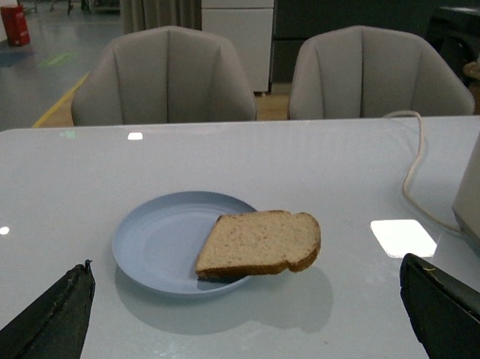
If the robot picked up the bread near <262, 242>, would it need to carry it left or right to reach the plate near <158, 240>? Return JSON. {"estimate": "left"}
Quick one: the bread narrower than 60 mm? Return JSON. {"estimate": false}
